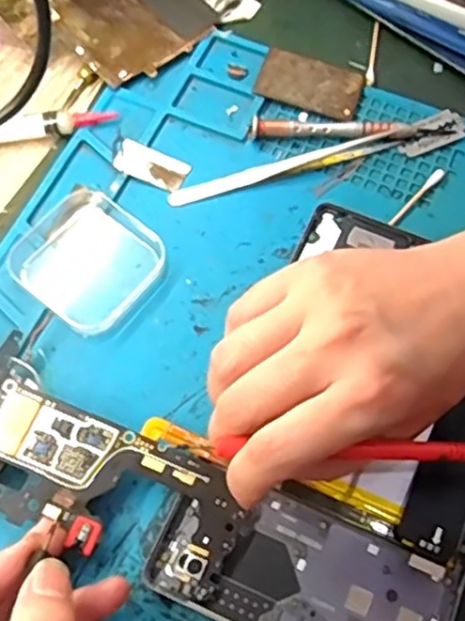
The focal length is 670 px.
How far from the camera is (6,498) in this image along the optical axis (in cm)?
29.5

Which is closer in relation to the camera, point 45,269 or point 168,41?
point 45,269

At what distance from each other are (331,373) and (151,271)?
0.143m

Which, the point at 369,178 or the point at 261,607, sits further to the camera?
the point at 369,178

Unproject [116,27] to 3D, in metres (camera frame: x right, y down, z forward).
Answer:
(-0.069, -0.170, 0.412)

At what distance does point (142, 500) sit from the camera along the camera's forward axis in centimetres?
31.0

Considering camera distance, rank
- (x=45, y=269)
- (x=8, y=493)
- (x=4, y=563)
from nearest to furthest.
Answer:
(x=4, y=563)
(x=8, y=493)
(x=45, y=269)

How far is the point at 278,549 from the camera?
296mm

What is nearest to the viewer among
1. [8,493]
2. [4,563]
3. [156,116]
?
[4,563]

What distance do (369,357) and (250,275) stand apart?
12.4cm

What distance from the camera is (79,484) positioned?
0.973 feet

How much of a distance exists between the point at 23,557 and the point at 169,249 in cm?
16.5

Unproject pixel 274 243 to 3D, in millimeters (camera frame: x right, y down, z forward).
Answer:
(23, -36, 361)

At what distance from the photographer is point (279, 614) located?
0.933 feet

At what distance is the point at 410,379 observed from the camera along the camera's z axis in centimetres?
24.4

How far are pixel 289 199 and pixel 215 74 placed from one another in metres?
0.099

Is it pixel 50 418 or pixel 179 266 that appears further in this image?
pixel 179 266

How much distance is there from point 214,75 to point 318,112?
0.068 m

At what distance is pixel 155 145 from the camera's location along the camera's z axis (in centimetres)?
38.8

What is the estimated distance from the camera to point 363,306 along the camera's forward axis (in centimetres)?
25.3

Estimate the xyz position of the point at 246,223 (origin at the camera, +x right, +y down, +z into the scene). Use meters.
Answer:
(0.008, -0.047, 0.365)

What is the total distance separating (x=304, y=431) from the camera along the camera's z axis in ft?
0.781

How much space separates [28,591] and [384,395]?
14.7 centimetres
